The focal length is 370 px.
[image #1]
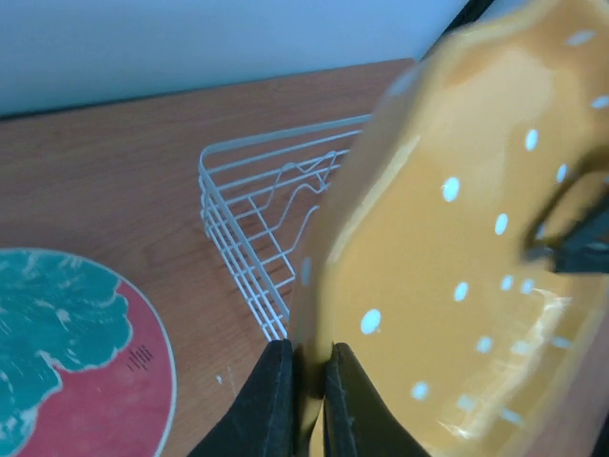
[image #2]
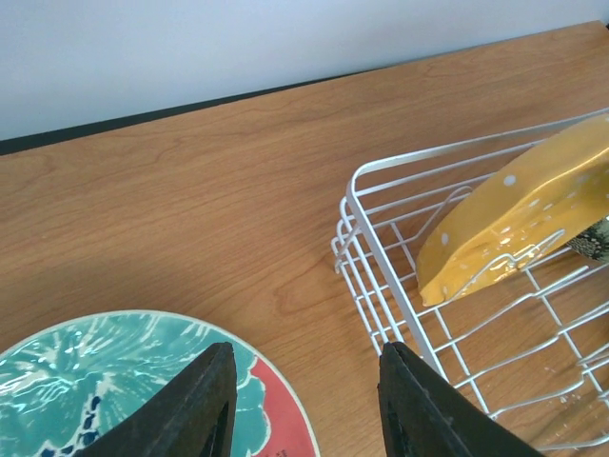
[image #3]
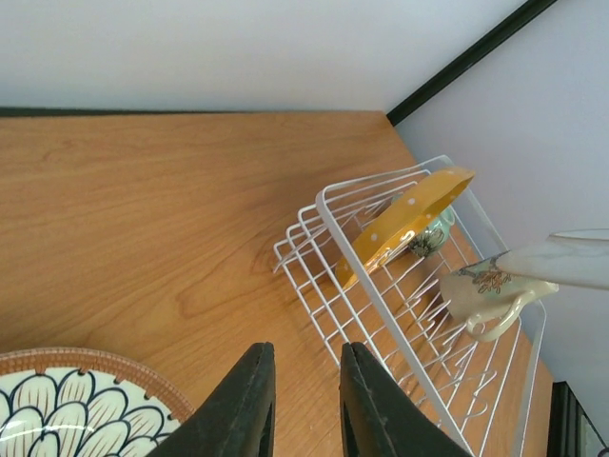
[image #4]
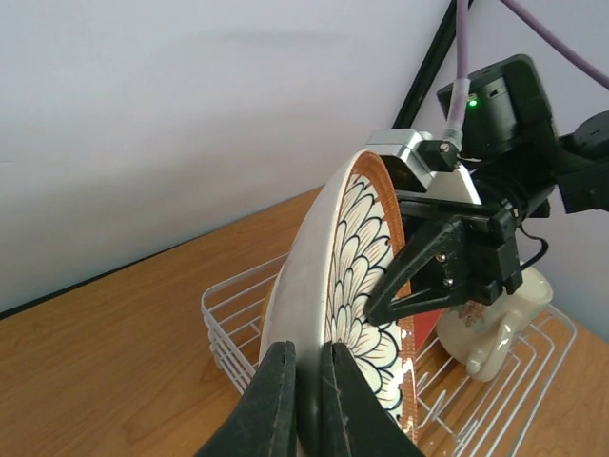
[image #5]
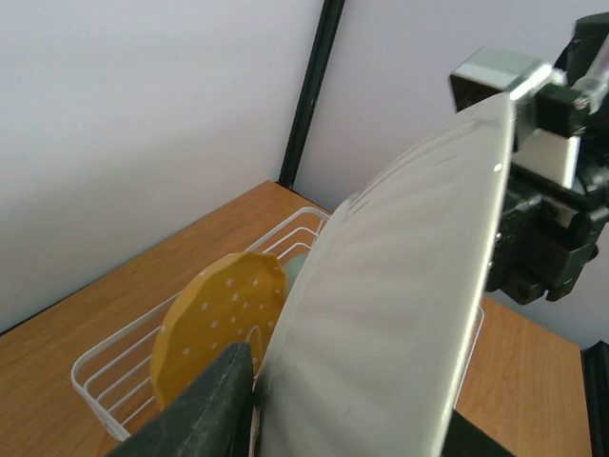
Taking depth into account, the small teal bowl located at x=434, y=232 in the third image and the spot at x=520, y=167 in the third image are 0.370 meters apart.
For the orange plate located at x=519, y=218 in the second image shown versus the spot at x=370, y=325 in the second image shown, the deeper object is the spot at x=370, y=325 in the second image shown.
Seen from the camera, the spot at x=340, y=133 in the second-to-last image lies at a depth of 0.708 meters.
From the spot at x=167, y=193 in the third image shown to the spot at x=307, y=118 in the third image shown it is 0.324 meters.
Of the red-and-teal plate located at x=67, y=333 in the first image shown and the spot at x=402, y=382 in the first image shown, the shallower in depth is the spot at x=402, y=382 in the first image shown.
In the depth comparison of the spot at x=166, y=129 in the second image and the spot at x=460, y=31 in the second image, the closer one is the spot at x=166, y=129 in the second image.
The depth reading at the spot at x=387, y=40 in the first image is 0.695 meters.
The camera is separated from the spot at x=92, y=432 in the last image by 0.382 meters.
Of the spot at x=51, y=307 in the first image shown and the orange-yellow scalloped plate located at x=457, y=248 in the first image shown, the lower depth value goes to the orange-yellow scalloped plate located at x=457, y=248 in the first image shown.
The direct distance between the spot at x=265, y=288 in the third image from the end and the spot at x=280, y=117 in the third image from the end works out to 0.285 meters.
